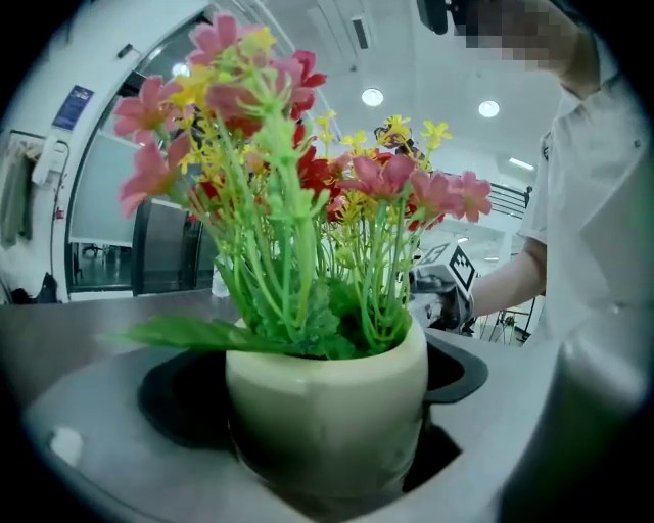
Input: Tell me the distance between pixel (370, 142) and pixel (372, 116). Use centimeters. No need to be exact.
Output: 80cm
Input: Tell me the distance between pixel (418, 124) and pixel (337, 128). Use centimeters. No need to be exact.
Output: 226cm
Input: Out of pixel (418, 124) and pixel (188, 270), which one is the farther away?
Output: Pixel (418, 124)
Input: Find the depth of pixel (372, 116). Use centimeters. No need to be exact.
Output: 327cm
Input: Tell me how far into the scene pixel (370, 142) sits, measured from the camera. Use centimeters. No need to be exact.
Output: 399cm
